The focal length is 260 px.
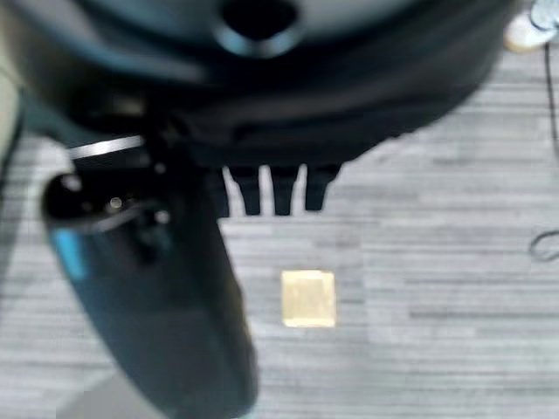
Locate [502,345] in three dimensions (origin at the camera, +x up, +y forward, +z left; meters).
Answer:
(-0.324, 0.668, -0.572)

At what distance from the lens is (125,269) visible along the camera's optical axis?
0.198 ft

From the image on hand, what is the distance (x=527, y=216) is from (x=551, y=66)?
1.740 feet

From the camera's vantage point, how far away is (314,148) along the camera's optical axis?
0.066 metres

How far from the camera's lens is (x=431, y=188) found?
29.88 inches

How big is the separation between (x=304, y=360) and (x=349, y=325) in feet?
0.489

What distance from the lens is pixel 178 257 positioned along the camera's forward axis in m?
0.065

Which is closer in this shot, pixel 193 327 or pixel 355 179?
pixel 193 327

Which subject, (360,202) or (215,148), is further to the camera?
(360,202)

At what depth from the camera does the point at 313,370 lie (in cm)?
67.9

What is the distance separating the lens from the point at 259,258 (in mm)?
750

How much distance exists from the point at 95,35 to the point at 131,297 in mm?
53

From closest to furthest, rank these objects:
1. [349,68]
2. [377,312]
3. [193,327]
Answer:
[349,68]
[193,327]
[377,312]

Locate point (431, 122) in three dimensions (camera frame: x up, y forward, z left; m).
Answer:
(0.022, 0.061, -0.035)

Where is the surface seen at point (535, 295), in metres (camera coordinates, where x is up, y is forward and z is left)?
(-0.201, 0.682, -0.672)

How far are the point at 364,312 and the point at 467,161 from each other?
531 mm

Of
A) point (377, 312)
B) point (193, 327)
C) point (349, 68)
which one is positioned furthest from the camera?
point (377, 312)

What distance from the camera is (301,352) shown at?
0.689 m

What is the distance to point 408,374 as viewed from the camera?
2.188 ft

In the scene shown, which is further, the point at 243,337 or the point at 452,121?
the point at 452,121

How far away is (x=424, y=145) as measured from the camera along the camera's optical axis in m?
0.798

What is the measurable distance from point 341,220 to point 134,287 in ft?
2.398

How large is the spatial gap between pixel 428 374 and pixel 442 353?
0.064 metres
